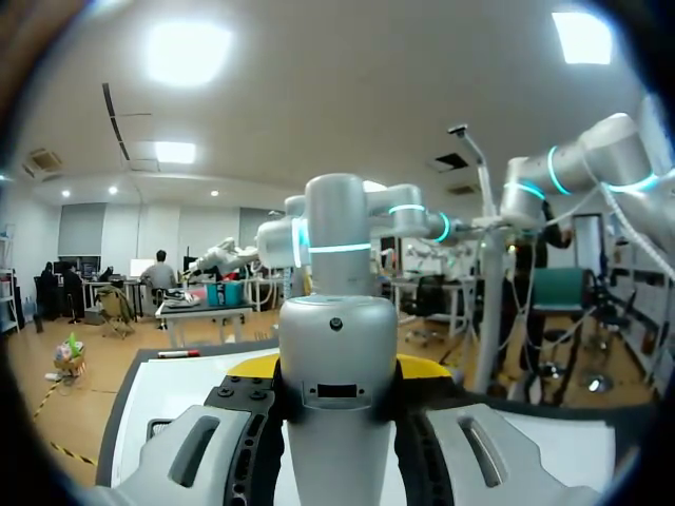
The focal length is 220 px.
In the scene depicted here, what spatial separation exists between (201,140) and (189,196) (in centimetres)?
202.0

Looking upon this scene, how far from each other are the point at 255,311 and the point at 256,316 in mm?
624

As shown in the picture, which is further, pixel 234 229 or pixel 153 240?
pixel 234 229

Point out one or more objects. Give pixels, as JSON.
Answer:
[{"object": "probe", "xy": [338, 336]}]

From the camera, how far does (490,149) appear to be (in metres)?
2.319

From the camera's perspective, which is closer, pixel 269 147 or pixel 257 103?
pixel 257 103

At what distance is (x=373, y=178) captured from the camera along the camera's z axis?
3830mm

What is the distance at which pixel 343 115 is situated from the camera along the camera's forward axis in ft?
6.737

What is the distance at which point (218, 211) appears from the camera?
4405 mm

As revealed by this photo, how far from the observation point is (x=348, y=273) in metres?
0.326

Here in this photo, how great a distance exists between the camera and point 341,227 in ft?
1.036

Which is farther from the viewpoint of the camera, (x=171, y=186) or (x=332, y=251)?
(x=171, y=186)

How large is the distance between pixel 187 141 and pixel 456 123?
3328 mm

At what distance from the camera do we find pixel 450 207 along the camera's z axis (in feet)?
15.265

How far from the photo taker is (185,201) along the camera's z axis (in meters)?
3.857

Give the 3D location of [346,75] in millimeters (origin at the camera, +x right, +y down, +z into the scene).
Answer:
(29, -1606, 1436)

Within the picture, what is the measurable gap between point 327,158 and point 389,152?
3.013ft

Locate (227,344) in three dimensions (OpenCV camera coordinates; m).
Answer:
(-0.404, 0.291, 0.668)
